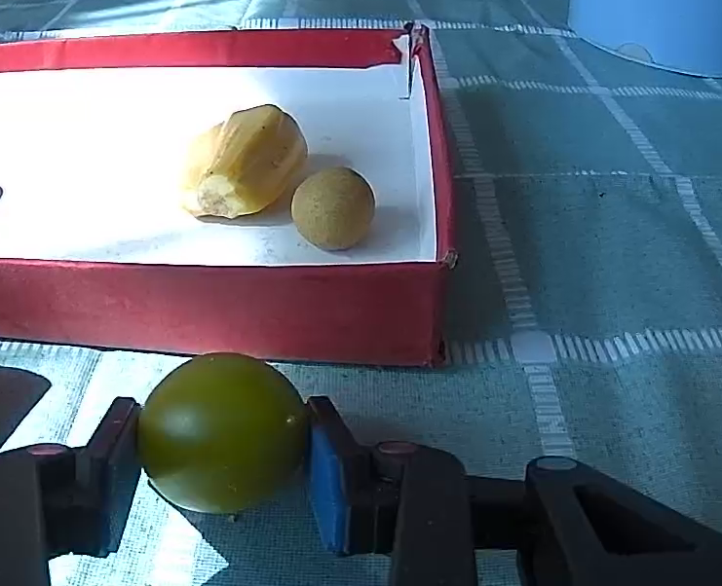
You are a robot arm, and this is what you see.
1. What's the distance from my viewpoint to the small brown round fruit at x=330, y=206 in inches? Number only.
9.1
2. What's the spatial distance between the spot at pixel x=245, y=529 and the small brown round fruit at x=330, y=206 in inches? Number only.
4.3
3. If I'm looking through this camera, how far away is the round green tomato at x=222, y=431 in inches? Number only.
4.8
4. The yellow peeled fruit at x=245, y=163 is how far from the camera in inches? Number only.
9.7
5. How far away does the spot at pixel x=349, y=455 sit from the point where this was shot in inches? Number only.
4.1
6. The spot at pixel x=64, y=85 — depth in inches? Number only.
13.2
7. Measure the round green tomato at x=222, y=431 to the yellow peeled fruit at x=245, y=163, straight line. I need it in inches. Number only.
5.6
